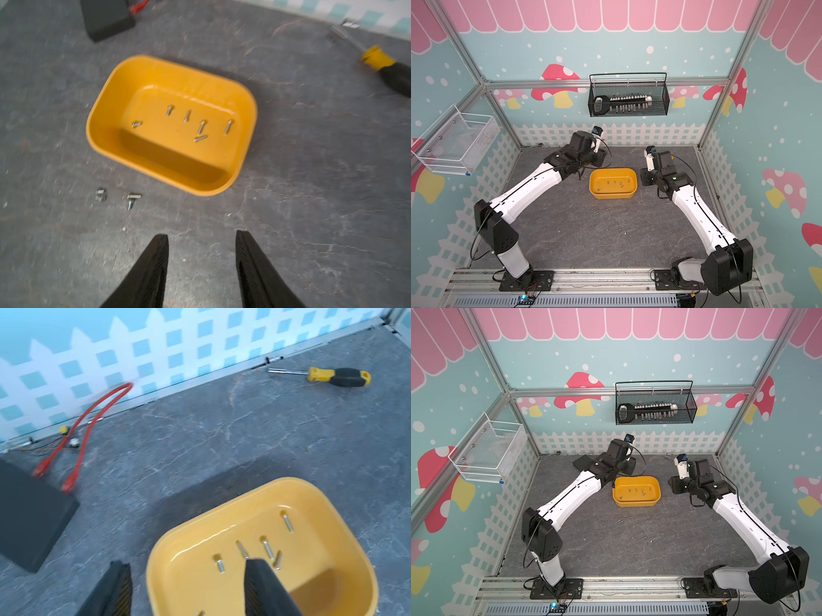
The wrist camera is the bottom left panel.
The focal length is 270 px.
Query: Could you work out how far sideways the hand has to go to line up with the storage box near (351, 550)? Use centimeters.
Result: right by 20.4
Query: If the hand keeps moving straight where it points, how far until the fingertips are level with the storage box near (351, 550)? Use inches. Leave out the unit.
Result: 6.6
